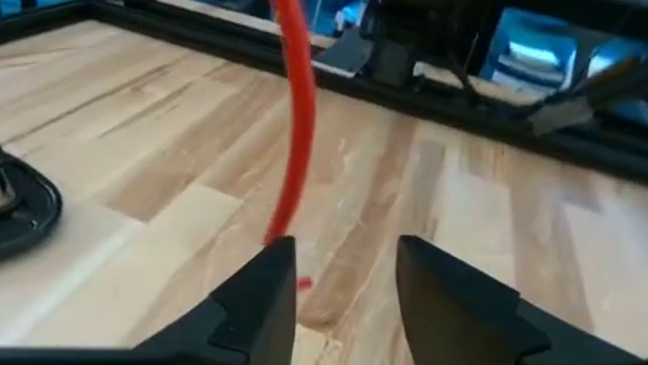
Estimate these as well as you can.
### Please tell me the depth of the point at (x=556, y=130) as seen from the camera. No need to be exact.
About 48 centimeters.

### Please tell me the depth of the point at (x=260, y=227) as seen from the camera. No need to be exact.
About 29 centimeters.

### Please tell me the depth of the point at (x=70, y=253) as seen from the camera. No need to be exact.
About 24 centimeters.

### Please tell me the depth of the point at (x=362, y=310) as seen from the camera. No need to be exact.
About 26 centimeters.

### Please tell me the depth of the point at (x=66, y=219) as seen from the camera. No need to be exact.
About 26 centimeters.

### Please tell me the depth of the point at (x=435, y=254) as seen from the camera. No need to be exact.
About 9 centimeters.

